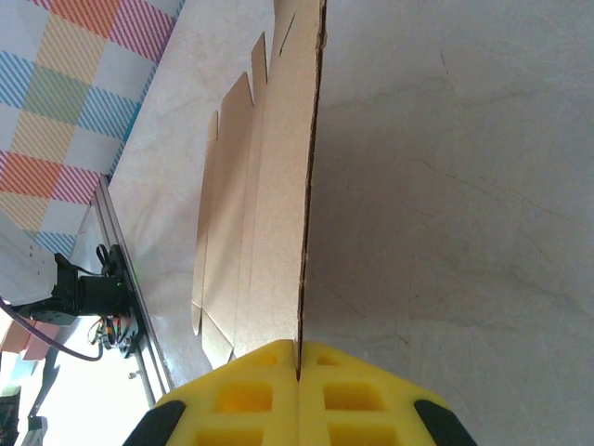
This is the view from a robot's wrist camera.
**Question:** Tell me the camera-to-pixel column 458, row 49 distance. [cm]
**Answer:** Roughly 25.4 cm from the viewpoint.

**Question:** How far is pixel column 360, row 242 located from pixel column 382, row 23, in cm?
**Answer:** 18.5 cm

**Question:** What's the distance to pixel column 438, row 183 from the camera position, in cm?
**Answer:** The camera is 25.0 cm from pixel column 438, row 183.

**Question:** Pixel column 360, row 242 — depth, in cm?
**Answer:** Somewhere near 28.7 cm.

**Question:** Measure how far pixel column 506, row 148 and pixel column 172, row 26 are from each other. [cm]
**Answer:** Around 65.9 cm.

